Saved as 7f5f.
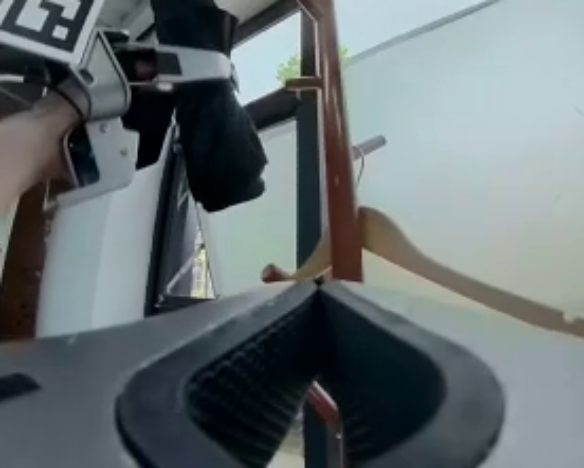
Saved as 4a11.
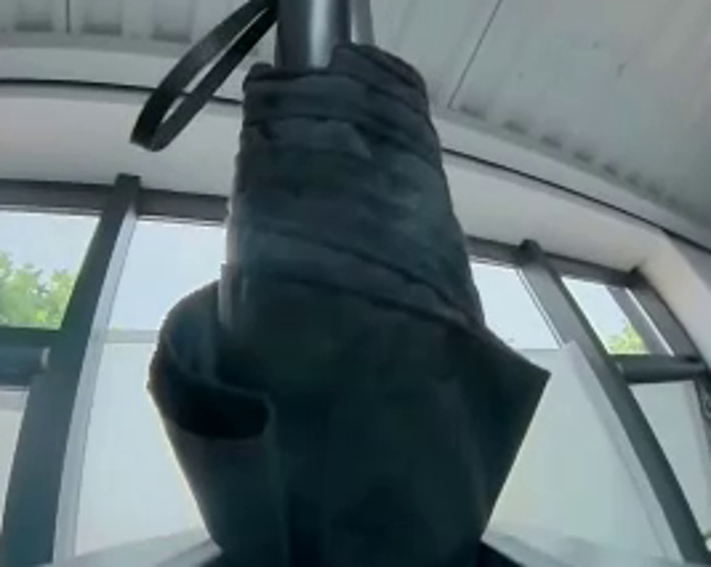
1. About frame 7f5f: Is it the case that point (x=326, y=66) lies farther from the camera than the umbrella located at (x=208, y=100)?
Yep.
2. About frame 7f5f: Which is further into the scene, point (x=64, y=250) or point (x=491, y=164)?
Point (x=64, y=250).
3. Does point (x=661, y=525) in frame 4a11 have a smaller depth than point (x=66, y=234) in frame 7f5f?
Yep.
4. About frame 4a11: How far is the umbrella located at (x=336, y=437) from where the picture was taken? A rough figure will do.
Roughly 64 millimetres.
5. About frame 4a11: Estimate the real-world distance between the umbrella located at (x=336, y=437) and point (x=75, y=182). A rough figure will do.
Roughly 1458 millimetres.
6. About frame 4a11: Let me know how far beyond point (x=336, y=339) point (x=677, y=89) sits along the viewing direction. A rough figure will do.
Roughly 1486 millimetres.
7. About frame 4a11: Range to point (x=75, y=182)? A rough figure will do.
Roughly 1147 millimetres.
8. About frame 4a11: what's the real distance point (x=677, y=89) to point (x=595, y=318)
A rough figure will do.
Roughly 1201 millimetres.
